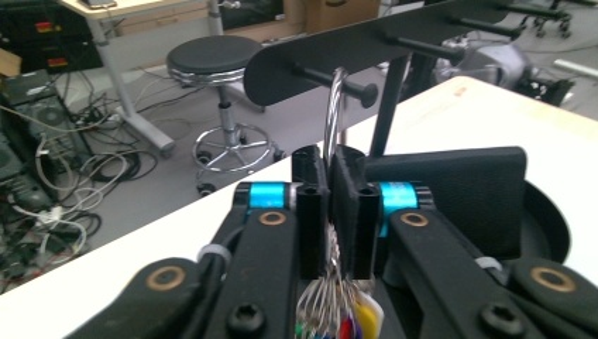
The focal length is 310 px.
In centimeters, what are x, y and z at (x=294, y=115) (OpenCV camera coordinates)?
(-2.8, -29.8, 168.0)

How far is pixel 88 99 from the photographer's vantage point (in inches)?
70.60

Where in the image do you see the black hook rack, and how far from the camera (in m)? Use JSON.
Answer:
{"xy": [367, 48], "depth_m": 0.157}

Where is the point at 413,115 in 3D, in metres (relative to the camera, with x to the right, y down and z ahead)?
(0.173, -0.082, 0.460)

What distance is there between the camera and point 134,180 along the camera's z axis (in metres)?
1.289

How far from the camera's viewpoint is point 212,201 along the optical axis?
0.344 meters

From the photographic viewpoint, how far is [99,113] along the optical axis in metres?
1.616

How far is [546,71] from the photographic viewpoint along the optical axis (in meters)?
2.095

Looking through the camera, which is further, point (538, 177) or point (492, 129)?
point (492, 129)

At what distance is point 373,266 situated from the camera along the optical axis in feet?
0.284

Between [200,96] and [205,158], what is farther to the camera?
[200,96]

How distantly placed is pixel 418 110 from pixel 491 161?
0.247m

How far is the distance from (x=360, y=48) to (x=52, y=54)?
253.6 cm

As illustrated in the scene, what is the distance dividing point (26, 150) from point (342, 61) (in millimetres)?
1392

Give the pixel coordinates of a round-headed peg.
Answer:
[356, 91]

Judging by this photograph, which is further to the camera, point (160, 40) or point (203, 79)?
point (160, 40)

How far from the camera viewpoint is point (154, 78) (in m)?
2.030

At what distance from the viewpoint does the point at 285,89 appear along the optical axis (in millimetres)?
134

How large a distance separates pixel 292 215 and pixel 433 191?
0.199 m
